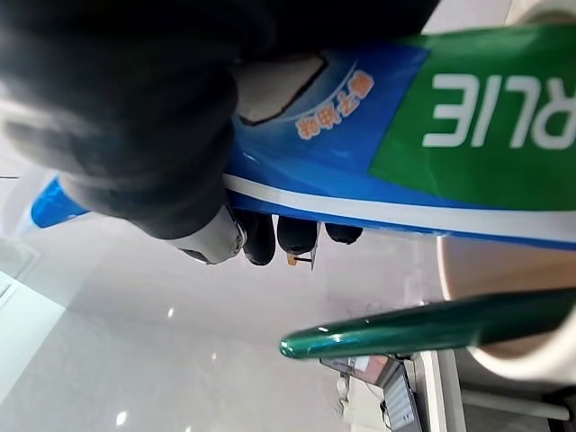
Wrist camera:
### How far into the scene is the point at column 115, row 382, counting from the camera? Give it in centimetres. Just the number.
128.6

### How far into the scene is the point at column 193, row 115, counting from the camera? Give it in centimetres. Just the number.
5.8

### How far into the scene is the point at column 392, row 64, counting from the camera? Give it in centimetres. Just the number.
6.5

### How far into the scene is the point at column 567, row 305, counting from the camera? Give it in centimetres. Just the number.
8.2

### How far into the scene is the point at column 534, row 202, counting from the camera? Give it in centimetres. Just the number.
6.3

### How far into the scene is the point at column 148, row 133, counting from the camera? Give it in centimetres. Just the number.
5.6

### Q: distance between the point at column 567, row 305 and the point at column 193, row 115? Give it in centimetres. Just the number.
11.4

